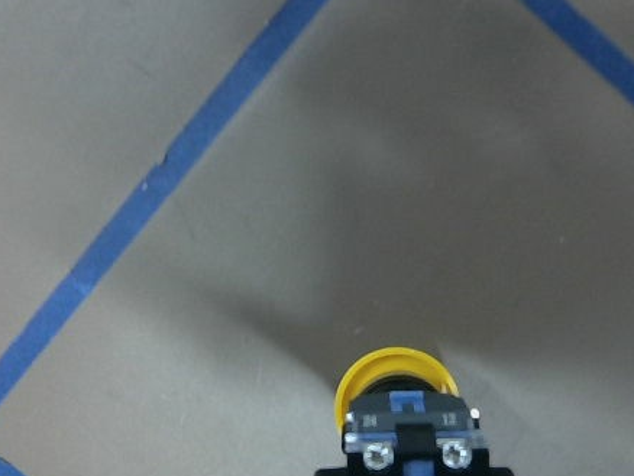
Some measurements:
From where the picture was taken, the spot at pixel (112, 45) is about 227 millimetres away.
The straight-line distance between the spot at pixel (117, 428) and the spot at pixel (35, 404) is 30 millimetres.
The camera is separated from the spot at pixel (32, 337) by 237 millimetres.
